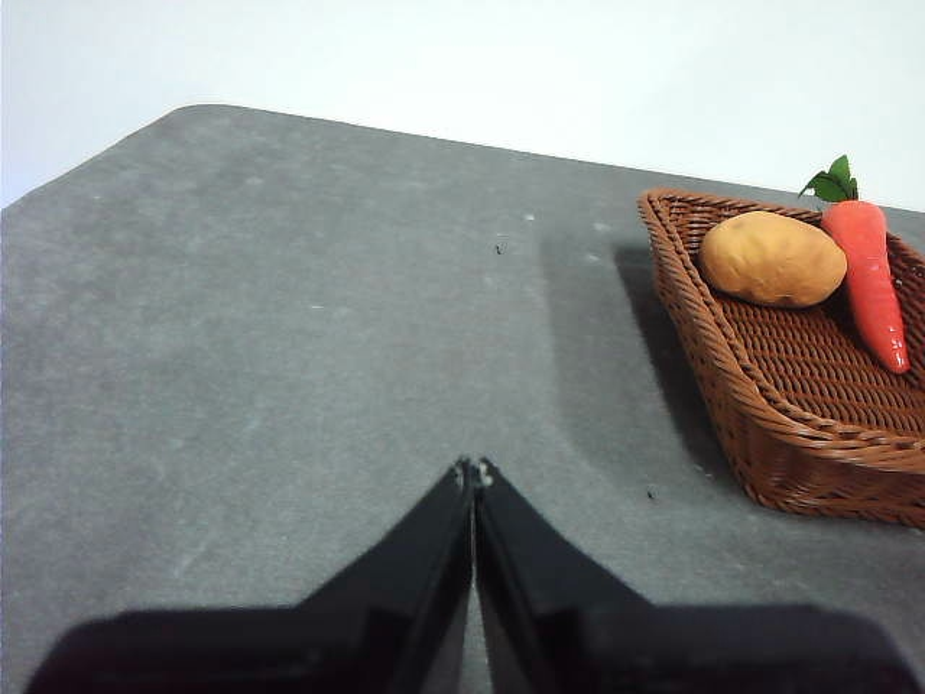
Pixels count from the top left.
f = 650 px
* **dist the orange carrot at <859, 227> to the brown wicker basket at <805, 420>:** 10.1 inches
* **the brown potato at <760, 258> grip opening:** 2.4 inches
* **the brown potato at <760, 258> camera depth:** 17.0 inches
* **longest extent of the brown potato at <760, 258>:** 3.6 inches
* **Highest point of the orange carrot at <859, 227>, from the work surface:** 3.4 inches
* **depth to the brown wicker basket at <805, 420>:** 10.2 inches
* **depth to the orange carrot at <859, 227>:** 17.8 inches
